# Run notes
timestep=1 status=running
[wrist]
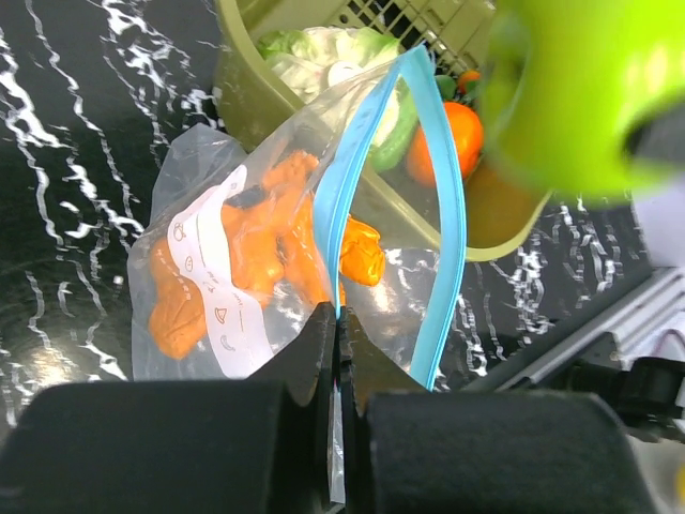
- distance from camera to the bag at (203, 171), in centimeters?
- roughly 34.4 cm
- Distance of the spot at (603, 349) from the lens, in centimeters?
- roughly 58.9 cm
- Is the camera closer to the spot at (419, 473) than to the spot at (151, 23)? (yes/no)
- yes
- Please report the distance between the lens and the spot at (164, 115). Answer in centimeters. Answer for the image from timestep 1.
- roughly 36.2 cm
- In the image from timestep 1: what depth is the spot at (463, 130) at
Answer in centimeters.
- roughly 38.3 cm
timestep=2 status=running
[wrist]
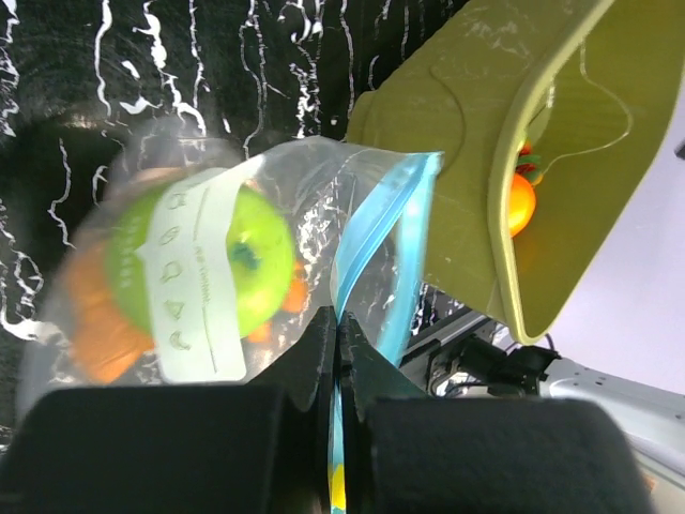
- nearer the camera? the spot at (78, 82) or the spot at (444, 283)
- the spot at (78, 82)
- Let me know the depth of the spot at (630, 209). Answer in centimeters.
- roughly 73.8 cm
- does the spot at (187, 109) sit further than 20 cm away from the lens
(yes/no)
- yes
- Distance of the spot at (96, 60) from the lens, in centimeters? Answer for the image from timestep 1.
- roughly 34.1 cm
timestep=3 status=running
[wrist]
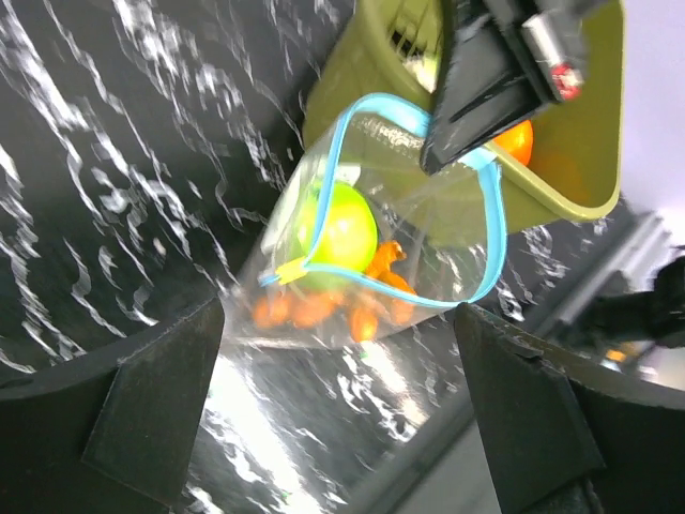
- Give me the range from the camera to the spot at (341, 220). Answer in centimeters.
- roughly 28.8 cm
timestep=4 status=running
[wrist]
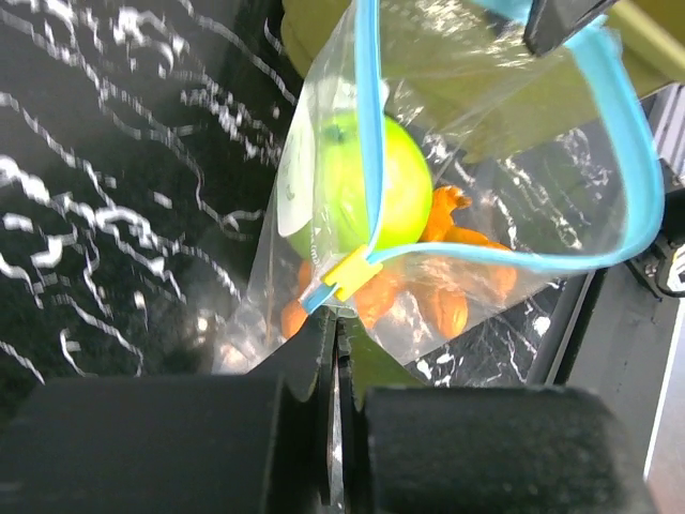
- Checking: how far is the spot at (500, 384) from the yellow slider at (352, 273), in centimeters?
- roughly 25.6 cm
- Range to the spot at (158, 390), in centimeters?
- roughly 3.4 cm
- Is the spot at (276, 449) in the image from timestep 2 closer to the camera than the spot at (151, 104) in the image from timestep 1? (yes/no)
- yes
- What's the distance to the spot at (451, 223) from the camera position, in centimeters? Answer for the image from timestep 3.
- roughly 31.5 cm
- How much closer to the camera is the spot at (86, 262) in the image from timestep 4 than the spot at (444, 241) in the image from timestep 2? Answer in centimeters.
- 12.4 cm
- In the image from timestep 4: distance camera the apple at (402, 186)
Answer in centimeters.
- roughly 19.7 cm
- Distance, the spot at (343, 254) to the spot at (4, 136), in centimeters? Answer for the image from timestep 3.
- roughly 26.4 cm
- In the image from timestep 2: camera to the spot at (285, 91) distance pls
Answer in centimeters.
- roughly 32.2 cm
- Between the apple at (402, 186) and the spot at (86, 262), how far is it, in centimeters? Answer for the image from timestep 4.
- roughly 16.7 cm
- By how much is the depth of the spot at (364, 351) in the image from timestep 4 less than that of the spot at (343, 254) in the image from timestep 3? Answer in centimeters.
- 19.1 cm
